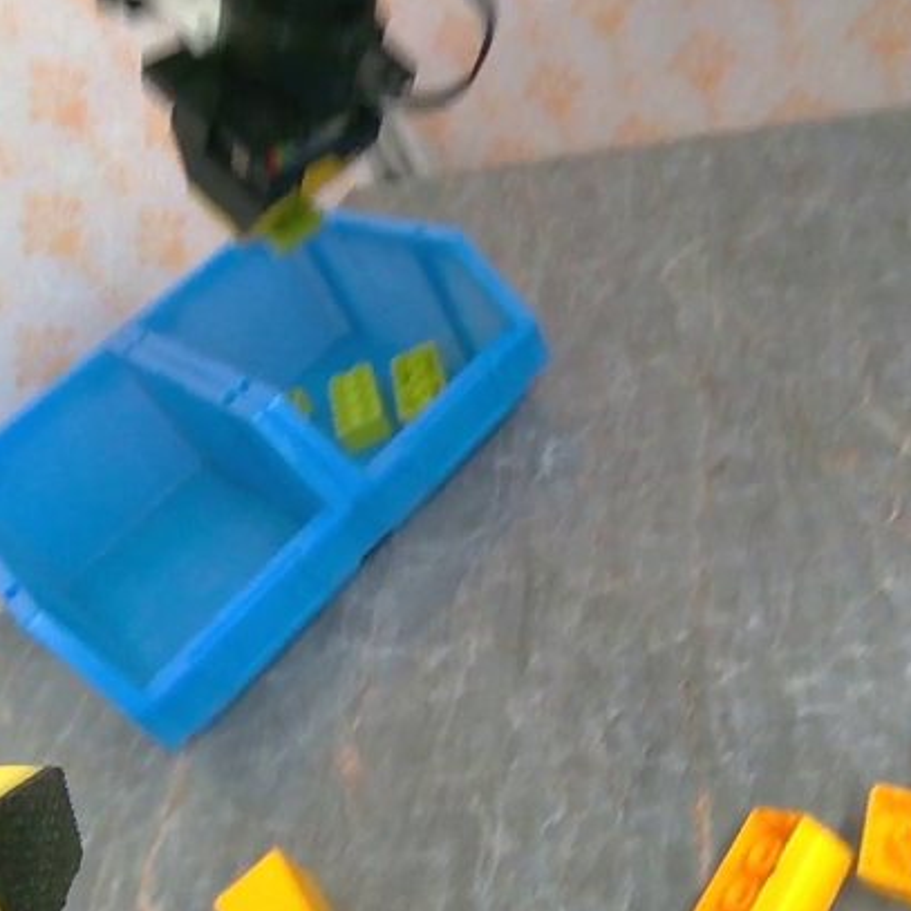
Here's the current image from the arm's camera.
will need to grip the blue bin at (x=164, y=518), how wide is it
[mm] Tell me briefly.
The blue bin at (x=164, y=518) is approximately 303 mm in width.
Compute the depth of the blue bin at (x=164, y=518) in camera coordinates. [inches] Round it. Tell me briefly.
The blue bin at (x=164, y=518) appears at a camera distance of 24 in.
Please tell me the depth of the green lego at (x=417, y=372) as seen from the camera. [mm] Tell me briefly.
In this image, the depth of the green lego at (x=417, y=372) is roughly 574 mm.
